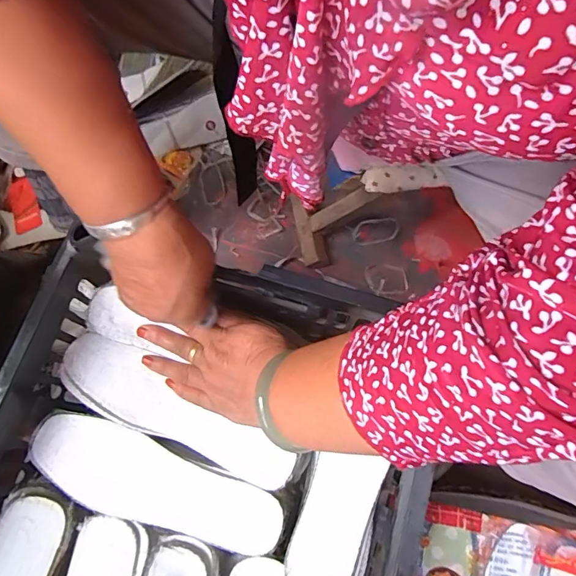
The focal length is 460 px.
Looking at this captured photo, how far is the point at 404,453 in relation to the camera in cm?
24.2

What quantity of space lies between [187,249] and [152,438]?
0.20 meters

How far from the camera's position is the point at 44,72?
238 millimetres

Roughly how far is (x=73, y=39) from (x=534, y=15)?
221 mm

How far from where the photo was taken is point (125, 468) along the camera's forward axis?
0.39 metres

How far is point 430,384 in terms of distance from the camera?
0.21 m

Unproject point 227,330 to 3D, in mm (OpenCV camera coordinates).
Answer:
(-53, 37, 395)

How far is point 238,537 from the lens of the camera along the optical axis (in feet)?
1.22

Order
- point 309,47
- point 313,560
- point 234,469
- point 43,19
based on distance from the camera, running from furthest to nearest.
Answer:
point 234,469 > point 313,560 > point 43,19 > point 309,47

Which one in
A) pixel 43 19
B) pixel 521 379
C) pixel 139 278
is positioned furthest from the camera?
pixel 139 278

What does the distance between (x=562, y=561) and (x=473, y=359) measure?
45.7 centimetres

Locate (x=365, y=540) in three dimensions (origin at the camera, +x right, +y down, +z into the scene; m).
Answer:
(0.065, 0.211, 0.375)

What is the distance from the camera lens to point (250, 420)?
37.3 centimetres

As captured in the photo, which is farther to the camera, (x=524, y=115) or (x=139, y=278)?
(x=139, y=278)

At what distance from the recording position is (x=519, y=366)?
6.57 inches

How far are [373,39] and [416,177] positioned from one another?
28.0 cm

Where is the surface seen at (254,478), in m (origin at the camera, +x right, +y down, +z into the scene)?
(-0.029, 0.166, 0.391)

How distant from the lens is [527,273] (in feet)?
0.53

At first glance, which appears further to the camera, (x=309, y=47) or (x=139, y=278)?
(x=139, y=278)

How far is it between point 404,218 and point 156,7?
17.90 inches

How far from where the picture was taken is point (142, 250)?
11.86 inches

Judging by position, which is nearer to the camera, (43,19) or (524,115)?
(524,115)

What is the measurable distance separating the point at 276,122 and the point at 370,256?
1.456 feet
